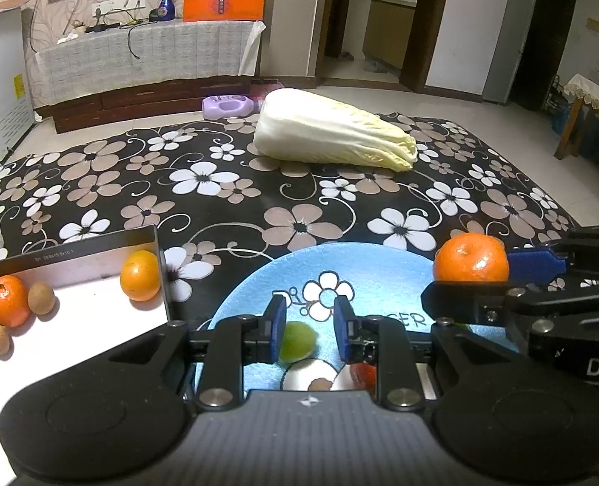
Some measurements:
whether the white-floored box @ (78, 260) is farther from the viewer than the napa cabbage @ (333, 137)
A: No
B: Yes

A

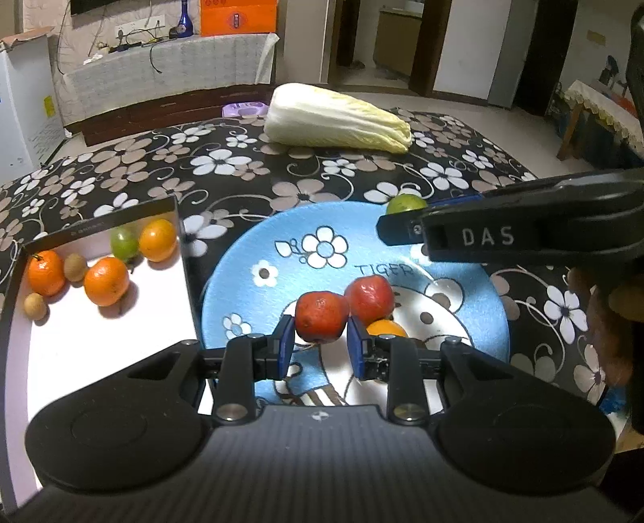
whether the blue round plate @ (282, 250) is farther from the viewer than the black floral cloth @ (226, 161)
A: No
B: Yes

A

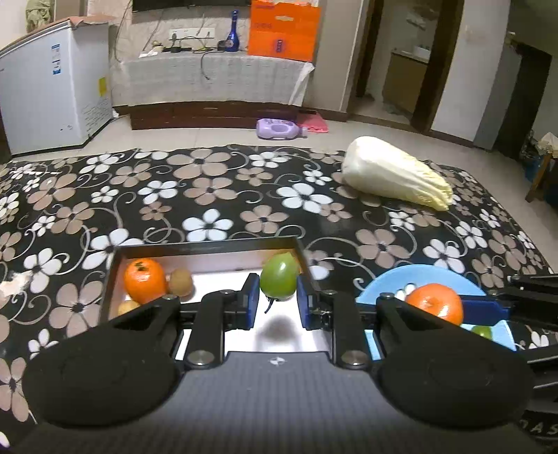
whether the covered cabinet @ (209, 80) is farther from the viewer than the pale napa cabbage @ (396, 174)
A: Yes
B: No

A

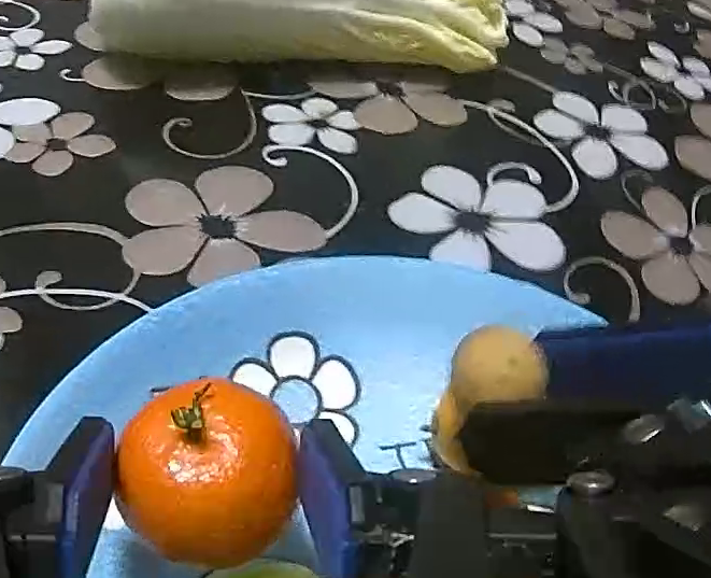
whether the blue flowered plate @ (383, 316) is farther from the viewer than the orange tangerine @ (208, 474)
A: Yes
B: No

A

